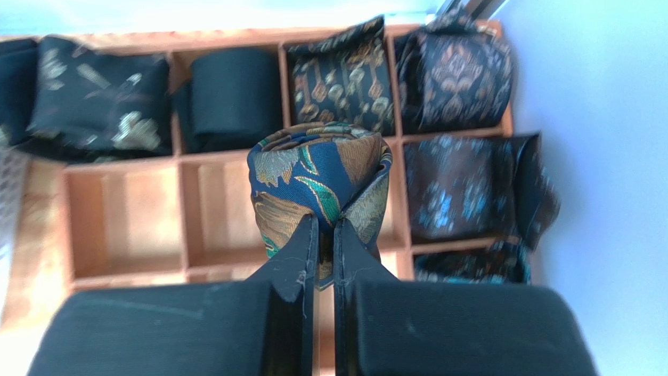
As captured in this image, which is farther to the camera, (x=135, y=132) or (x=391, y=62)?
(x=391, y=62)

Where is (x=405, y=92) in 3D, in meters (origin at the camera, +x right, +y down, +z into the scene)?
(0.062, -0.082, 0.296)

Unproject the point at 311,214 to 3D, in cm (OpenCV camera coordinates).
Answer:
(-0.9, 1.0, 13.3)

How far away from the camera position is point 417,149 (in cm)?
24.7

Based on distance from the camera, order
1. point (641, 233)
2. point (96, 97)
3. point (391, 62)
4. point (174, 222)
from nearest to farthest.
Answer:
point (641, 233) → point (96, 97) → point (391, 62) → point (174, 222)

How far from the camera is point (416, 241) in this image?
0.27m

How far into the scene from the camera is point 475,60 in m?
0.25

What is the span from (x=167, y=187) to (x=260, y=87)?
0.12 meters

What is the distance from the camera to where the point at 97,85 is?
221 mm

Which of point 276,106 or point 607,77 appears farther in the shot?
point 276,106

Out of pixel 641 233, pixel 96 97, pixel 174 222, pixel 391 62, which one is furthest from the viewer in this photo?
pixel 174 222

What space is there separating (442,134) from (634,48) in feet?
0.40

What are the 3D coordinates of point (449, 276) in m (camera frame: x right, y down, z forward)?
(0.094, 0.072, 0.280)

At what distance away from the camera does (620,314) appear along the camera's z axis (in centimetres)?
19.7

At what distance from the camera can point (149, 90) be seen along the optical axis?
230 millimetres

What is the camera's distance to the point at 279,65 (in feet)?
0.86

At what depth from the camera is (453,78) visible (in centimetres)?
24.5

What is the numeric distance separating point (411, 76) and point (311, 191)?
20.7 centimetres

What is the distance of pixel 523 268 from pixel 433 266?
0.07 metres

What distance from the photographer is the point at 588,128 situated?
8.15 inches

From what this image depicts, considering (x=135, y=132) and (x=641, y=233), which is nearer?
(x=641, y=233)

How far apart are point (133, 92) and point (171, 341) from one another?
239 millimetres

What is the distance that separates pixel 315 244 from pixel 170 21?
0.28 metres
